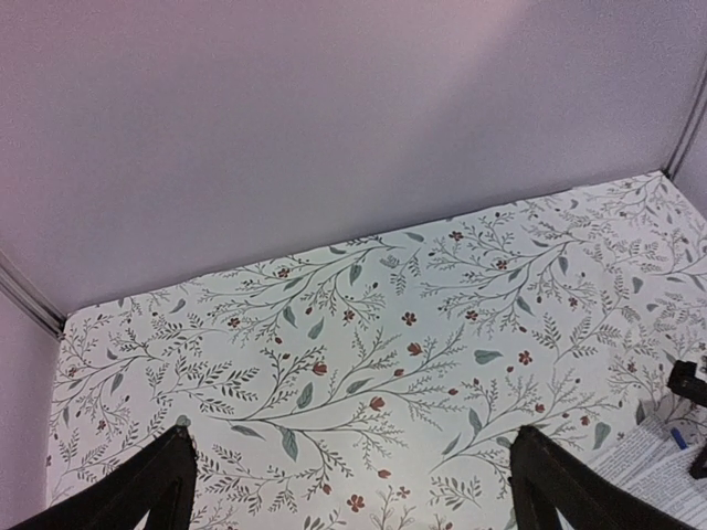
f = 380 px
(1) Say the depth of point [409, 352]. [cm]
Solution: 40.3 centimeters
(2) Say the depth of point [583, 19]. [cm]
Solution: 33.5 centimeters
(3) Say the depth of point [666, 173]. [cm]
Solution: 58.4 centimeters
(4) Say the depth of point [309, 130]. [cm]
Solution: 38.9 centimeters
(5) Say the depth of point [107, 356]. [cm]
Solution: 42.9 centimeters
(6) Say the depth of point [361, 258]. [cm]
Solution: 49.5 centimeters
